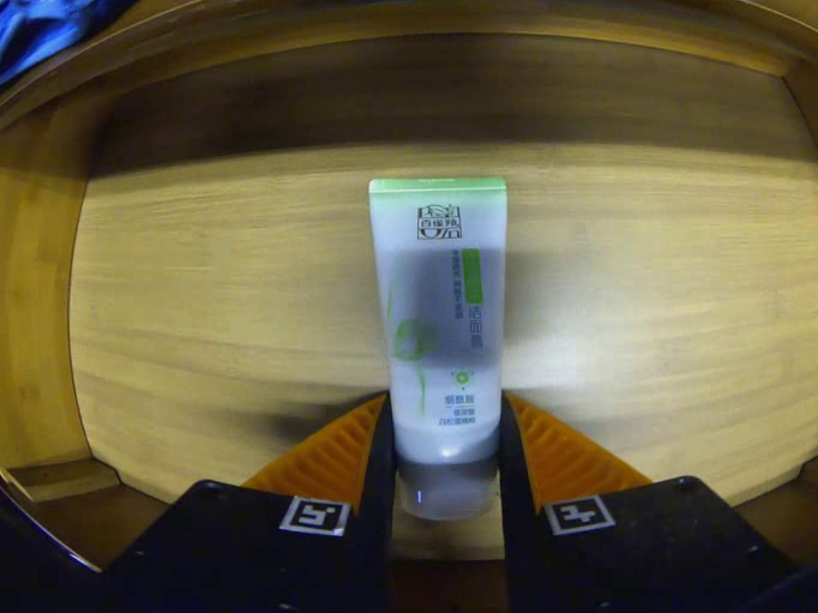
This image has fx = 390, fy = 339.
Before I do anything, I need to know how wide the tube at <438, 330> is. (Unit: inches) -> 1.4 inches
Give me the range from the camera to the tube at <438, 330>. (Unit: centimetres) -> 11.4 centimetres
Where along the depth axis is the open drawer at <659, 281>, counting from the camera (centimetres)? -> 15.5 centimetres
